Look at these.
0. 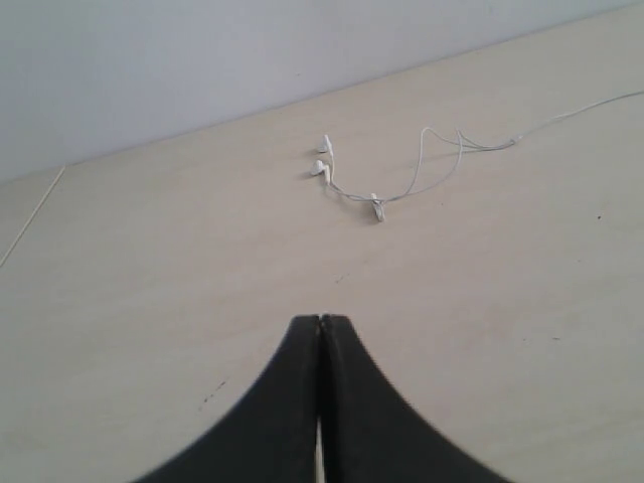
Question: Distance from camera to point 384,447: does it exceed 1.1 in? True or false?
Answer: true

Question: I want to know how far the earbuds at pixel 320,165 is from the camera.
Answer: approx. 20.0 in

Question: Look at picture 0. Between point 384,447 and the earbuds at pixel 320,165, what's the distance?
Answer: approx. 17.7 in

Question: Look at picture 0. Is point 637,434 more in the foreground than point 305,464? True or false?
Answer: false

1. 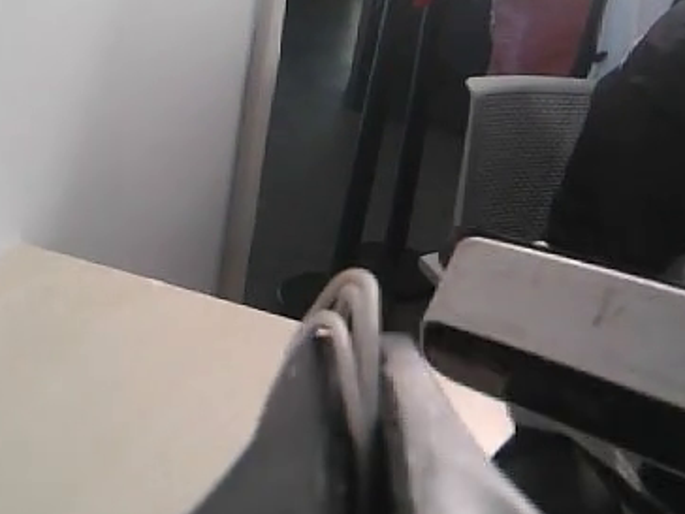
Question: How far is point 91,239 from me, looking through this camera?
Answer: approx. 42.1 in

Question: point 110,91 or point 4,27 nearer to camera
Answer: point 4,27

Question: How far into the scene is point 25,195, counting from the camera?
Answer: approx. 35.8 in

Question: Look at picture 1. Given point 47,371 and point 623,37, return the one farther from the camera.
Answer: point 623,37

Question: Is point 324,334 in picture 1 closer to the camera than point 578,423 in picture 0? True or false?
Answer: true

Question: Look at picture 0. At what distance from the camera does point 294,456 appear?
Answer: approx. 2.5 in

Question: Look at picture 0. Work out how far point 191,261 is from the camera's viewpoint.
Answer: approx. 17.3 in

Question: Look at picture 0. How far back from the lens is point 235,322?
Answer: approx. 14.4 in

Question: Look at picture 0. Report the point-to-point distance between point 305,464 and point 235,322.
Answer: approx. 12.3 in

